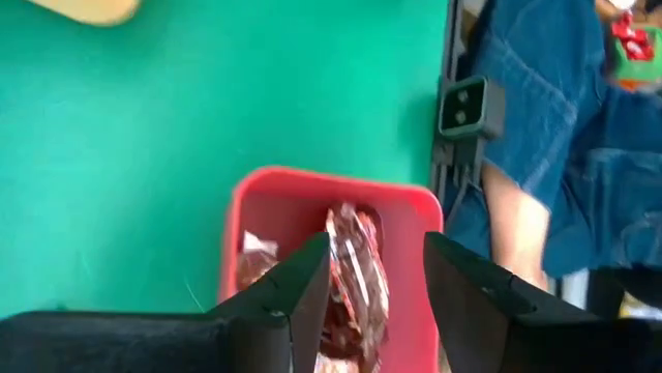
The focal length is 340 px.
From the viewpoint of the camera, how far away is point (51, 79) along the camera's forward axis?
0.176 meters

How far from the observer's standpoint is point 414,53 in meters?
0.296

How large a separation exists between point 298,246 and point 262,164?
61 mm

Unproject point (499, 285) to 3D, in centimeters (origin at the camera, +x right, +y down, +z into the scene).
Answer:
(3.4, 1.9, 6.8)

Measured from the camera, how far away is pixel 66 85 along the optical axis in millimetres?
179

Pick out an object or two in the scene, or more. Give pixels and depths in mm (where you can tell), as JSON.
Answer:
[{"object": "dark red tray", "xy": [263, 198]}, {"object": "brown-pink sweet", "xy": [352, 275], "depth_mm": 194}]

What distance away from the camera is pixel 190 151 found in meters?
0.206

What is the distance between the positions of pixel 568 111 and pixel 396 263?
0.323 meters

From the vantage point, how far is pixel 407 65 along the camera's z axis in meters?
0.291

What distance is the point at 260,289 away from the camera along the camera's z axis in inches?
2.65

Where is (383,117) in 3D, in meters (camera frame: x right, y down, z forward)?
(0.040, -0.059, 0.275)

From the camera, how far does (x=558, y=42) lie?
37.6 cm

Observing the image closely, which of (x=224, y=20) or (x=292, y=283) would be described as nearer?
(x=292, y=283)

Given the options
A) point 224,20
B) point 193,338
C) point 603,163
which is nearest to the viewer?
point 193,338

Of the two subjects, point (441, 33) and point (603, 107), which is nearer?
point (441, 33)

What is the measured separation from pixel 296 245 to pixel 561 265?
20.21 inches

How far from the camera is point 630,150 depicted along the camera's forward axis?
0.512 m

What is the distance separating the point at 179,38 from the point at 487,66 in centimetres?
31.1
